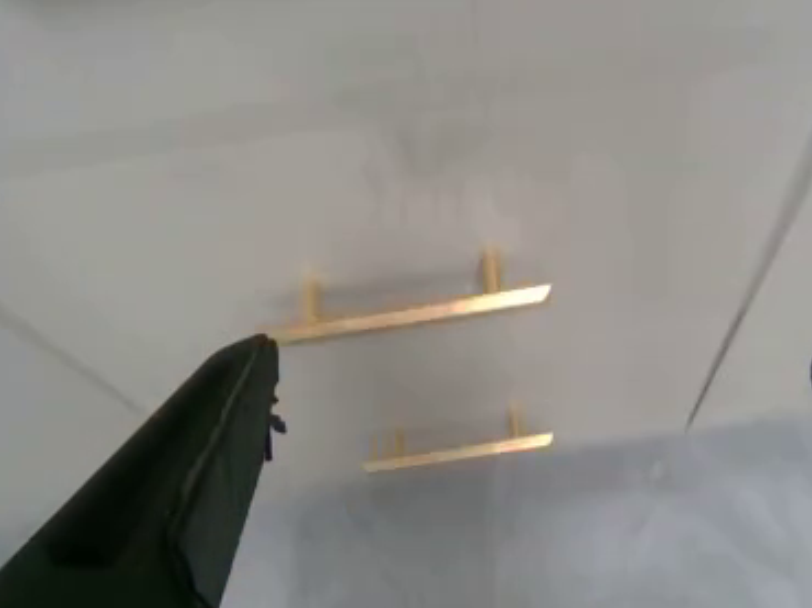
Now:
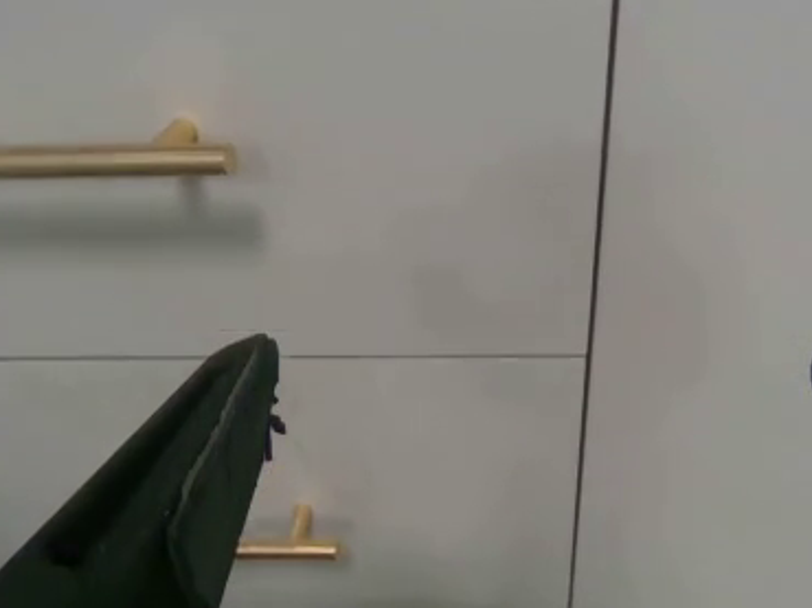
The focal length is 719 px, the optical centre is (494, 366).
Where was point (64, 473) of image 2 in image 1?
[246, 265]
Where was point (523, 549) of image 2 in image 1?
[700, 265]
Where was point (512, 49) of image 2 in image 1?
out of view
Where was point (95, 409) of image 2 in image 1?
[282, 190]
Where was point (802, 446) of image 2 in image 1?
out of view
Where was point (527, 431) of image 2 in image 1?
[741, 139]
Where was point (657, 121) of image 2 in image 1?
out of view
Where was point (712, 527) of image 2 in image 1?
out of view
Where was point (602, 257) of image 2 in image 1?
out of view
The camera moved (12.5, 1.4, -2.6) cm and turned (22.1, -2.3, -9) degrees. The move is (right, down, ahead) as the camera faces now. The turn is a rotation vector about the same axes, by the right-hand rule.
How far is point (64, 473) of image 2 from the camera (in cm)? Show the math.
Match in image 1: (246, 265)
Lens distortion: small
Without the rotation = (246, 265) rotated by (-22.1, 2.3, 9) degrees = (272, 509)
Parallax in x = 272 - 64 = 208 px
Pixels from centre = 272 - 494 = -222 px
Depth = (focal length · move right - pixels from centre · move ahead) / parallax = (719 · 12.5 - (-222) · (-2.6)) / 208 = (8987.5 - 577.2) / 208 = 8410.3 / 208 = 40.4 cm
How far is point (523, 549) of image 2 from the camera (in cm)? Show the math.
Match in image 1: (700, 265)
Lens distortion: small
Without the rotation = (700, 265) rotated by (-22.1, 2.3, 9) degrees = (730, 584)
Parallax in x = 730 - 523 = 207 px
Pixels from centre = 730 - 494 = 236 px
Depth = (focal length · move right - pixels from centre · move ahead) / parallax = (719 · 12.5 - 236 · (-2.6)) / 207 = (8987.5 - (-613.6)) / 207 = 9601.1 / 207 = 46.4 cm
